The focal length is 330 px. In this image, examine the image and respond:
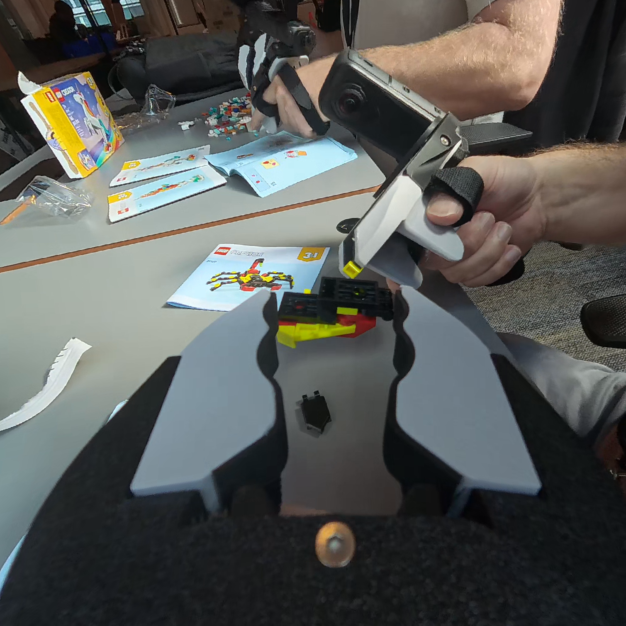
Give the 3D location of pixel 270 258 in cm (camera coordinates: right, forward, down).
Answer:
(-4.4, 36.0, -5.8)

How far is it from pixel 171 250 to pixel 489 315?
1.113m

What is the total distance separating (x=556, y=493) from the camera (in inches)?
2.23

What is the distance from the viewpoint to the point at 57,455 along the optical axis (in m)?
0.231

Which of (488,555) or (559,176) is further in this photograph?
(559,176)

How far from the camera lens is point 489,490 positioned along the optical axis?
0.191 feet

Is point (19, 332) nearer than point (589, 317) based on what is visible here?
Yes

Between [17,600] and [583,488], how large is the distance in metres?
0.091

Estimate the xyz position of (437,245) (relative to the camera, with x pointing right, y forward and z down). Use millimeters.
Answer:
(71, 185, -38)

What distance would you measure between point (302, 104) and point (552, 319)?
109.3 centimetres

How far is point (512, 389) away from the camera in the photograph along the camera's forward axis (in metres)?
0.077

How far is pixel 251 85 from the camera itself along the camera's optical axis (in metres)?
0.592

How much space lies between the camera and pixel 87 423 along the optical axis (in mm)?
246

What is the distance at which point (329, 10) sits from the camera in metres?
3.268

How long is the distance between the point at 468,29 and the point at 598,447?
0.518m

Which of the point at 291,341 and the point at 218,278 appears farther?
the point at 218,278

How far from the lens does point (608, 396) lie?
28.8cm

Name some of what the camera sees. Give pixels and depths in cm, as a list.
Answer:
- grey table [69,325]: 33.5 cm
- closed booklet [250,274]: 34.5 cm
- torn paper strip [40,403]: 26.6 cm
